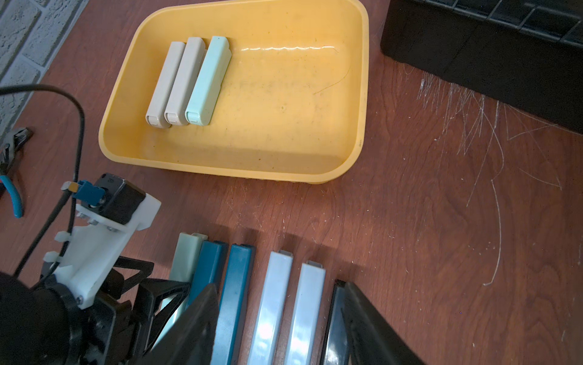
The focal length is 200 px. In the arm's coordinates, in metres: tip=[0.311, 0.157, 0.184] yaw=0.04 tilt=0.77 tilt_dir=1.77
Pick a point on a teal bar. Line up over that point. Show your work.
Teal bar: at (240, 268)
Going straight down, the gripper lands at: (303, 268)
Offset right in the image ≈ -0.076 m
Offset up in the image ≈ -0.002 m
Image right, in the arm's axes = (cos(yaw), sin(yaw)) = (cos(0.04), sin(0.04)) = (0.999, 0.040)
Image up, in the arm's axes = (-sin(yaw), cos(yaw)) = (-0.040, 0.999)
Move = offset right * image right + offset up * image up = -0.076 * (0.999, 0.040) + (-0.002) * (-0.040, 0.999) = (-0.076, -0.005) m
New position = tip + move = (0.311, 0.157) + (-0.076, -0.005) = (0.235, 0.152) m
Distance to move = sqrt((-0.076)^2 + (-0.005)^2) = 0.076 m
Lined up to begin with (within 0.02 m)? 0.076 >= 0.02, so no
